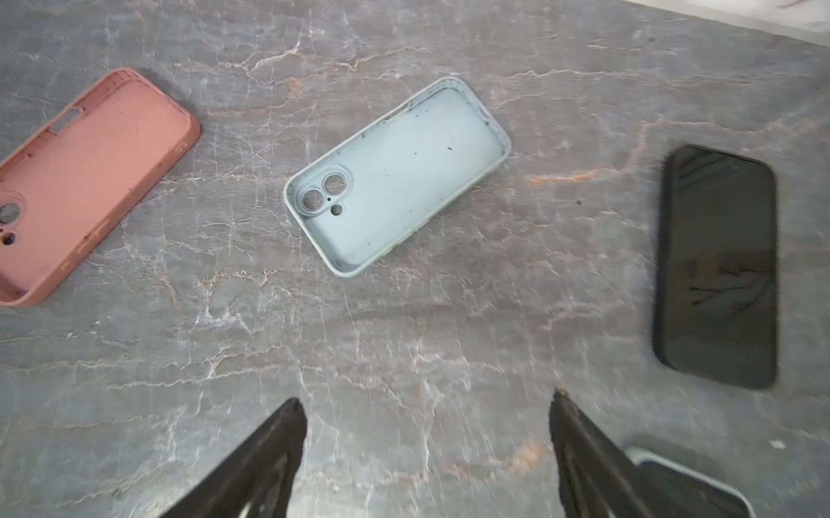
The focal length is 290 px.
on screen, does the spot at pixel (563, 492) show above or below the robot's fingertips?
below
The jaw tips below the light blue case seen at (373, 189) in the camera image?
yes
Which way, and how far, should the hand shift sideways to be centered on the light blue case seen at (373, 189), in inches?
left 1.3 inches
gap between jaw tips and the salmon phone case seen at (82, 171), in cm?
26.9 centimetres
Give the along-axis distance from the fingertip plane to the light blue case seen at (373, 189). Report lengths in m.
0.139 metres
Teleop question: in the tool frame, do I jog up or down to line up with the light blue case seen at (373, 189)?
up
